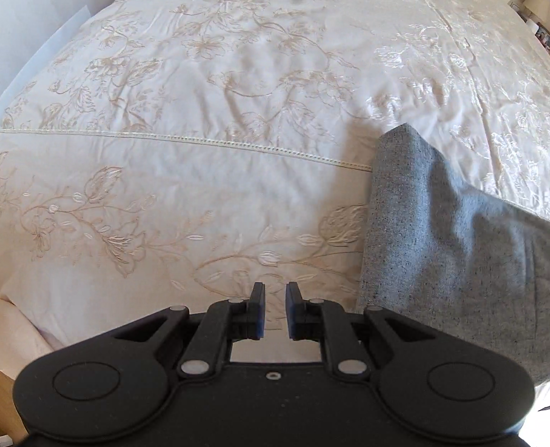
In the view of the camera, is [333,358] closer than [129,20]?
Yes

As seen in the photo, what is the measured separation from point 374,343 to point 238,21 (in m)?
0.500

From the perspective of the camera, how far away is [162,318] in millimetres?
86

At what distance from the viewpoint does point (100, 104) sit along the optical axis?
30.3cm

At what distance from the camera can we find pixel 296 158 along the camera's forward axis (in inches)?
11.29

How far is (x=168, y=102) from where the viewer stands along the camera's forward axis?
30.4 centimetres

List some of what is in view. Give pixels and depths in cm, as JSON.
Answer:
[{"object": "pants", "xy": [451, 243], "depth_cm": 24.3}]

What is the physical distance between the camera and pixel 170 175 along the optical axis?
0.903ft

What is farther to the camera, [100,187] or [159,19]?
[159,19]

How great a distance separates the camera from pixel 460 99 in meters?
0.342

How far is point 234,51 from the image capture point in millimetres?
341

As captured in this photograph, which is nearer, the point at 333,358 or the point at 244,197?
the point at 333,358

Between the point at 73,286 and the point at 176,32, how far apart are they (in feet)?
1.407

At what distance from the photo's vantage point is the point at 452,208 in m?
0.246

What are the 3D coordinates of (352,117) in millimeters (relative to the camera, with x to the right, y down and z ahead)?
(97, -133, 308)

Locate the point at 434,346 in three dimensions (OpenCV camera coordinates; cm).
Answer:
(4.6, 3.5, 6.1)

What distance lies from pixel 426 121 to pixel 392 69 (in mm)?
109

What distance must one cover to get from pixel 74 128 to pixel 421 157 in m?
0.455
